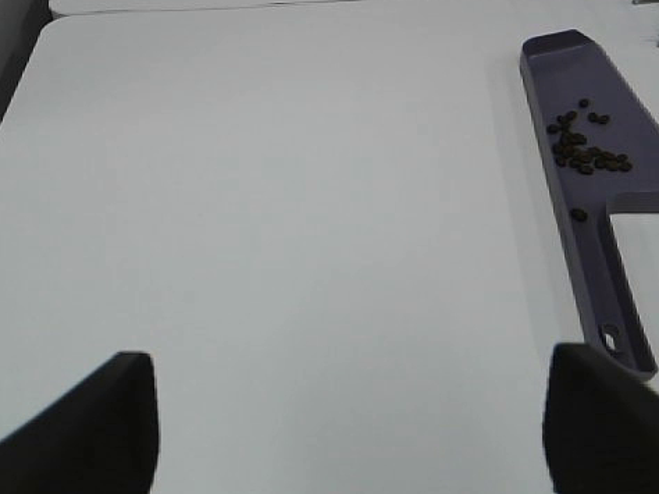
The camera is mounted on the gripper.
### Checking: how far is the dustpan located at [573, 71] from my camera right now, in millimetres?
589

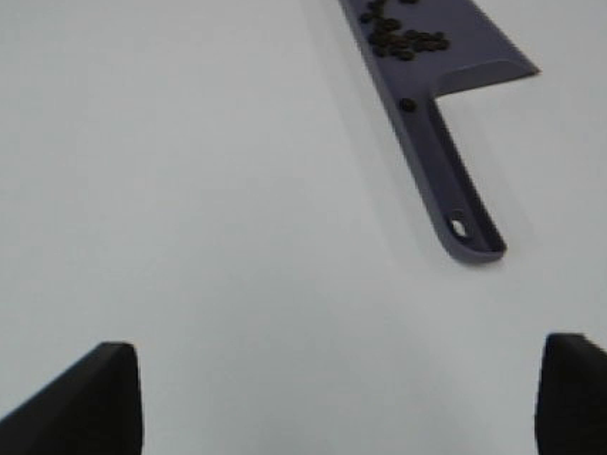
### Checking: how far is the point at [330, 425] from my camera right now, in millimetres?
361

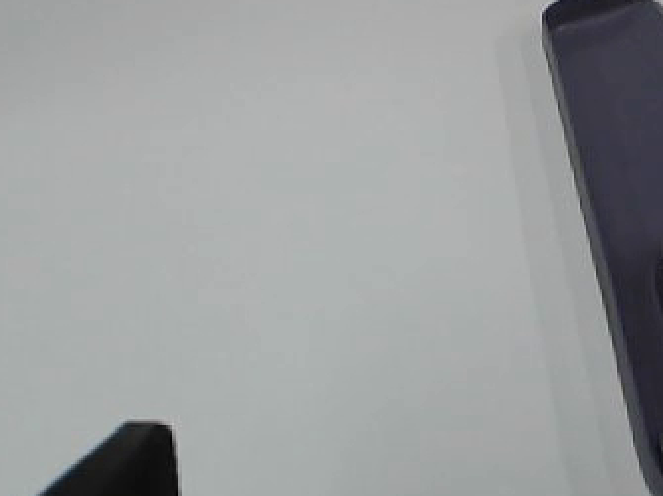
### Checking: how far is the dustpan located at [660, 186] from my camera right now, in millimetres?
496

